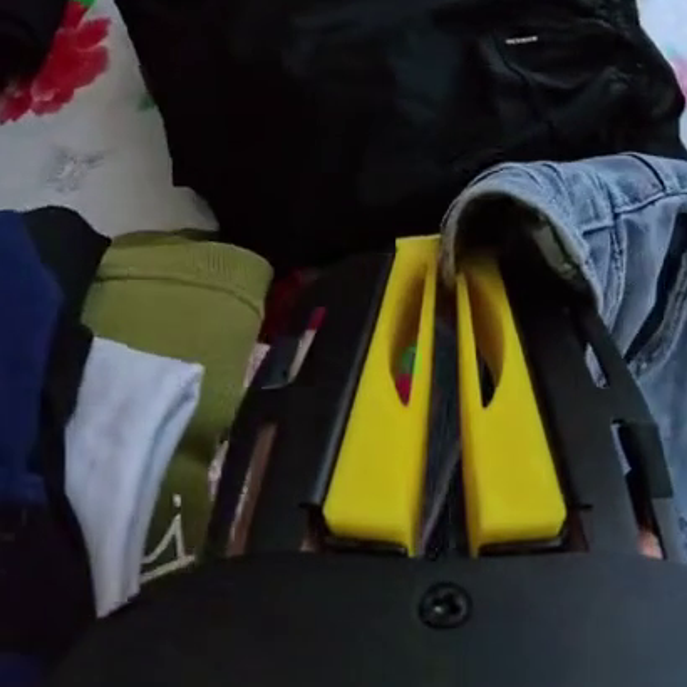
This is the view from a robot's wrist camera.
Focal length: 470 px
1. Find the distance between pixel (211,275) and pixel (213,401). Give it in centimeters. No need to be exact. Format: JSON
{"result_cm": 6}
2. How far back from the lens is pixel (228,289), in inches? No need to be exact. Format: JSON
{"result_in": 9}
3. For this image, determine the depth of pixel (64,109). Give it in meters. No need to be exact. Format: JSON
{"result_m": 0.33}
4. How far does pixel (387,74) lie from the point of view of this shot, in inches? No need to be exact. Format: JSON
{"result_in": 9}
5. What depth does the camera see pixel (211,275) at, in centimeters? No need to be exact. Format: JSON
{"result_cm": 22}
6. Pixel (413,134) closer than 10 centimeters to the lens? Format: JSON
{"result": false}
